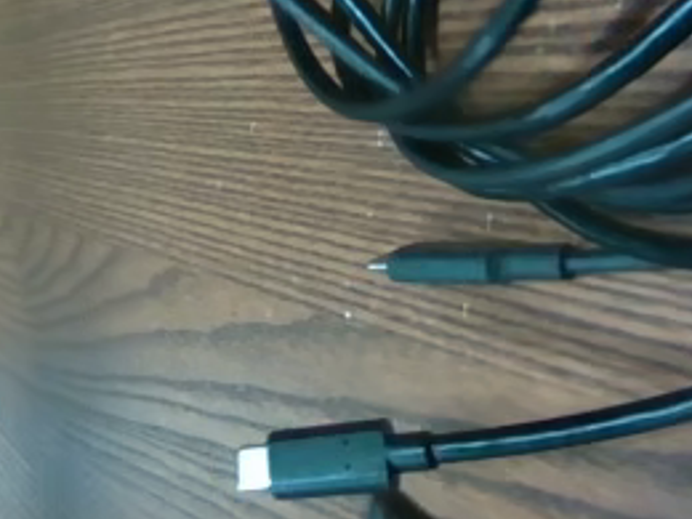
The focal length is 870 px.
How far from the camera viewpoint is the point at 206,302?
26.2 centimetres

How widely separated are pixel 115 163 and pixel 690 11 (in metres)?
0.21

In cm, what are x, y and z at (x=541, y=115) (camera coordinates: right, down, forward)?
(3.1, -2.4, 14.9)

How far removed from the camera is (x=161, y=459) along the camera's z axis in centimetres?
29.6

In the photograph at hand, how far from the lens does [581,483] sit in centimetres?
16.6

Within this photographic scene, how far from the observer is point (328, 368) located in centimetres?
21.8

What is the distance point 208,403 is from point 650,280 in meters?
0.15

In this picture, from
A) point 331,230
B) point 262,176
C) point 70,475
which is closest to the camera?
point 331,230

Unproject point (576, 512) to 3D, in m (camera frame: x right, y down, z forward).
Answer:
(0.039, 0.044, 0.167)

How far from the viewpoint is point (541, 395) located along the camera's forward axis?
170 millimetres

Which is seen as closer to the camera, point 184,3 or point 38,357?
point 184,3

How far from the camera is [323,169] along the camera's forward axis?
0.21m

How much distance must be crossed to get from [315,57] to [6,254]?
27.6 cm

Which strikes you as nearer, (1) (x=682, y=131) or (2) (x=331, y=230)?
(1) (x=682, y=131)

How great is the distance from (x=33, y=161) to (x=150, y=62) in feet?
0.41

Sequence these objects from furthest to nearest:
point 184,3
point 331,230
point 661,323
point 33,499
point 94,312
1. point 33,499
2. point 94,312
3. point 184,3
4. point 331,230
5. point 661,323

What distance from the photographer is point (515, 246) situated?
172 millimetres

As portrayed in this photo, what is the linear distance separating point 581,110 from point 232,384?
0.464 ft

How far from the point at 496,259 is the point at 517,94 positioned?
31 millimetres

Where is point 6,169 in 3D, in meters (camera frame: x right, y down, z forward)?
(-0.168, -0.045, 0.405)

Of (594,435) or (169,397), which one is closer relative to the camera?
(594,435)

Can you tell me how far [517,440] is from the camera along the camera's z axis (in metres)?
0.17

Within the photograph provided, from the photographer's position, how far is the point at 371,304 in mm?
205
